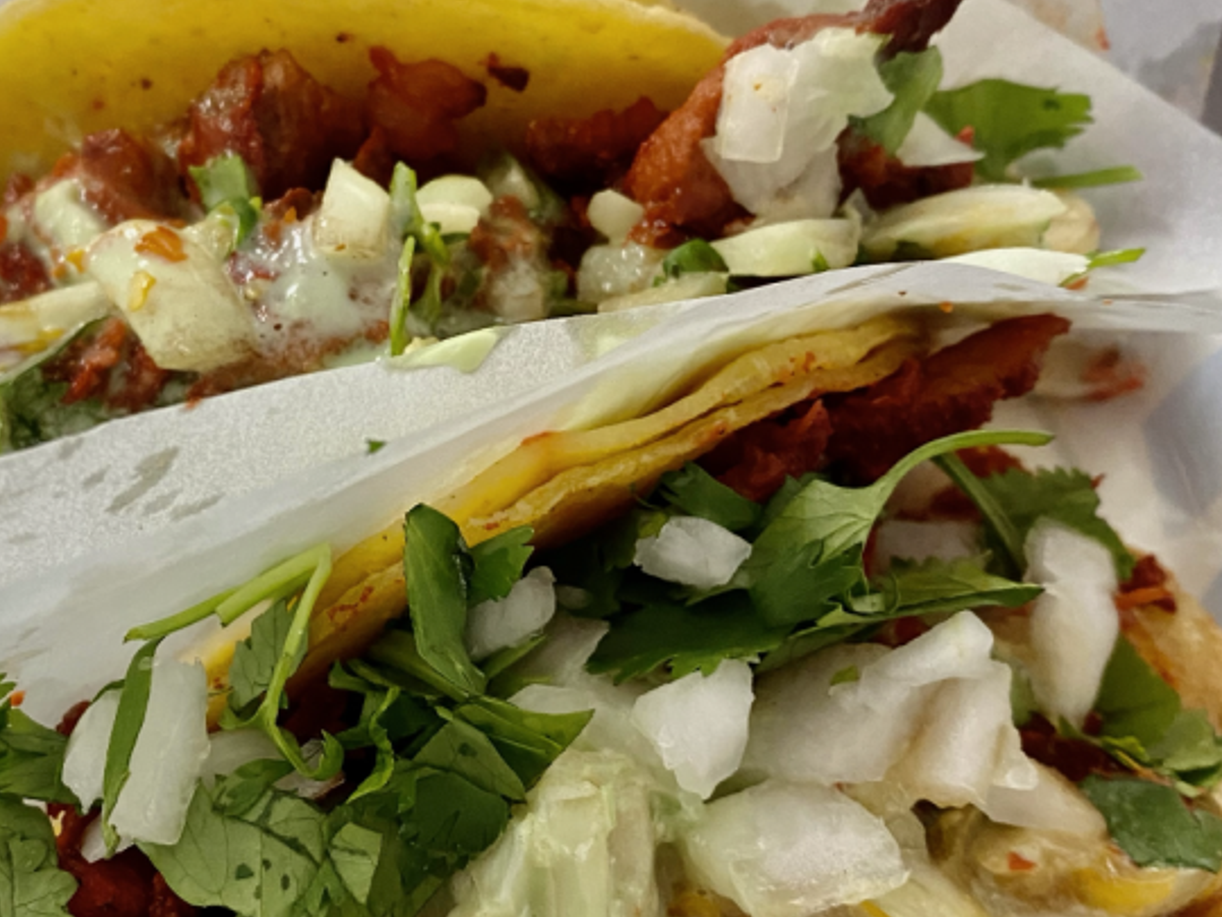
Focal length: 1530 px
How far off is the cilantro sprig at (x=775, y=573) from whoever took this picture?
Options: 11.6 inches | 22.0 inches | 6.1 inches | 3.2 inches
6.1 inches

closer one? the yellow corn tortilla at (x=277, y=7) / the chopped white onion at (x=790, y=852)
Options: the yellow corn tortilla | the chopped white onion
the chopped white onion

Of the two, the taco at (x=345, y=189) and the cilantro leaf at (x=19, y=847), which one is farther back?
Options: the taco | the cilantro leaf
the taco

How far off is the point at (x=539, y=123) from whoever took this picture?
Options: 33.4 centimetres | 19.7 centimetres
19.7 centimetres

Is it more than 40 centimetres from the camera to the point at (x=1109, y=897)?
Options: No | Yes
No

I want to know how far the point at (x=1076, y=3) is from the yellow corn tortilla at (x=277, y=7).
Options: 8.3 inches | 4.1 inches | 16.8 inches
4.1 inches

